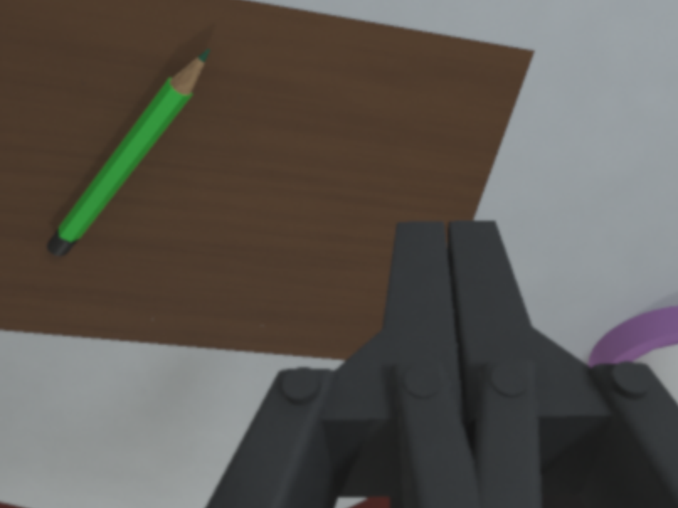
**How far does the camera sit from the pencil at [127, 155]? Tell me briefly.**
22.5cm from the camera.

**How much farther than the spot at pixel [599, 105] is the spot at pixel [105, 359] from the camera? Tell me briefly.**
My estimate is 14.6cm.

**What's the depth to the spot at pixel [9, 402]? Tell me briefly.**
About 38.7cm from the camera.

**How far is the spot at pixel [71, 318] from me, looking through this camera? Tell me briefly.**
32.0cm or so.

**Which of these two is further from the camera: the spot at pixel [113, 222], the spot at pixel [140, 441]? Tell me briefly.**
It's the spot at pixel [140, 441].

**Is it more than 10cm from the camera to the spot at pixel [651, 300]?**
Yes

**Not the pixel distance, the real one: how far is the pencil at [127, 155] from the spot at pixel [71, 318]? Tell me briefly.**
~13.4cm

